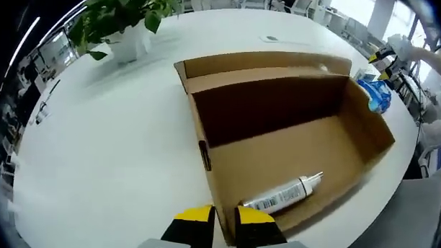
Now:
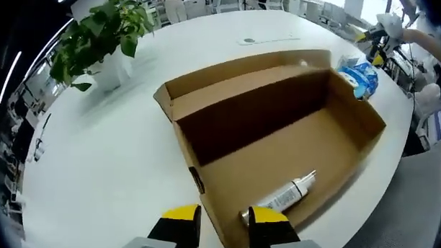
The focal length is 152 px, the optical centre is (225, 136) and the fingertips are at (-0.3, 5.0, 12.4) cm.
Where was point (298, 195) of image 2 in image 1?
[303, 193]
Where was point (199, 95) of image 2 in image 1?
[217, 77]
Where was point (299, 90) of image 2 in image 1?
[316, 91]
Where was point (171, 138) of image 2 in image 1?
[183, 116]
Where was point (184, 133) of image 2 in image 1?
[198, 109]
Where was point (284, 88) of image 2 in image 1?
[302, 86]
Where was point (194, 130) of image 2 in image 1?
[210, 107]
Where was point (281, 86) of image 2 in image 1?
[300, 83]
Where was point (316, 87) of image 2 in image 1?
[332, 92]
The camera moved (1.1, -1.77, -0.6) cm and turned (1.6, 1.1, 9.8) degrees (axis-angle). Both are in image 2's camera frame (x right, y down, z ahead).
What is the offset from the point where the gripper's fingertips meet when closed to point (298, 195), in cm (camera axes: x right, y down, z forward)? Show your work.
Match in image 1: (303, 193)
Lens distortion: too large to triangulate
Depth by eye ~ 16.9 cm
Right of the camera ~ 9.4 cm
Down from the camera ~ 7.6 cm
From the fingertips = (right, down, depth) - fingertips = (9.4, 7.6, 16.9) - (-0.3, 5.0, 12.4) = (9.7, 2.6, 4.5) cm
Between the fingers? no
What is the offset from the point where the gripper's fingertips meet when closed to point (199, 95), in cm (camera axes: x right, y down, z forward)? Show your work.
Match in image 1: (217, 77)
Lens distortion: too large to triangulate
Depth by eye ~ 26.3 cm
Right of the camera ~ -4.7 cm
Down from the camera ~ -7.3 cm
From the fingertips = (right, down, depth) - fingertips = (-4.7, -7.3, 26.3) - (-0.3, 5.0, 12.4) = (-4.4, -12.3, 13.9) cm
Between the fingers? no
